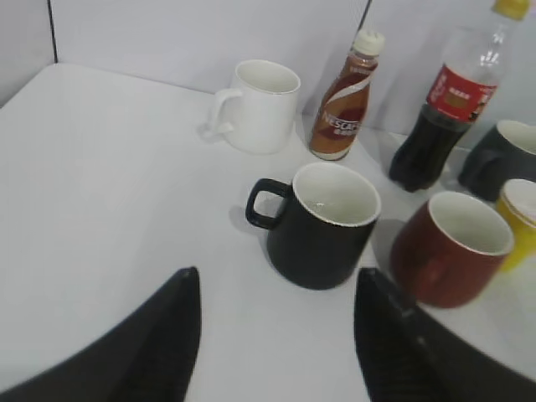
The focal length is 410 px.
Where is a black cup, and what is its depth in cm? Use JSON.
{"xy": [321, 228], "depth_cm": 33.0}
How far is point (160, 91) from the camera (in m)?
0.57
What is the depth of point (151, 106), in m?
0.54
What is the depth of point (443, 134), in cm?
47.0
